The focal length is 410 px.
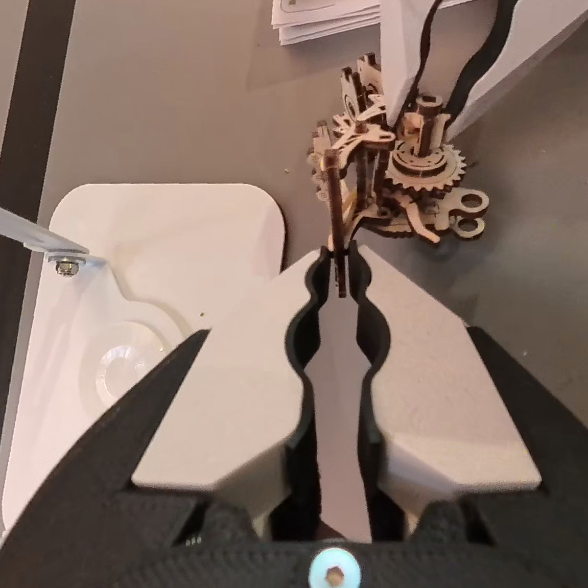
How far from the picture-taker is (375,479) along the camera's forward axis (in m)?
0.073

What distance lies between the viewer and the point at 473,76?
0.123 meters

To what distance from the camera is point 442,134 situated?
0.461ft

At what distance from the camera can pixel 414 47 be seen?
12.0 centimetres

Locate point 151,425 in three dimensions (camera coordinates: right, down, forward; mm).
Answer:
(-24, 23, 75)

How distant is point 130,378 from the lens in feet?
0.782

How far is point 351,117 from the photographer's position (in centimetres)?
15.9

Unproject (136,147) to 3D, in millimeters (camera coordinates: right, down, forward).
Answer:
(-97, -92, 270)

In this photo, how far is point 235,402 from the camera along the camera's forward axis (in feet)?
0.257

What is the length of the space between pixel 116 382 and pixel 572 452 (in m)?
0.230

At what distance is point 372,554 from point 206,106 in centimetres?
25.5

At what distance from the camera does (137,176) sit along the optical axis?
26.7 cm

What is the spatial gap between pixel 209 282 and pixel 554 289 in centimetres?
17.1

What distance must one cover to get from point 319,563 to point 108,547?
2.9cm

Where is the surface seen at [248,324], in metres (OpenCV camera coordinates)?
(-0.010, 0.007, 0.098)

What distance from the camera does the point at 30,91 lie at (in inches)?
12.41
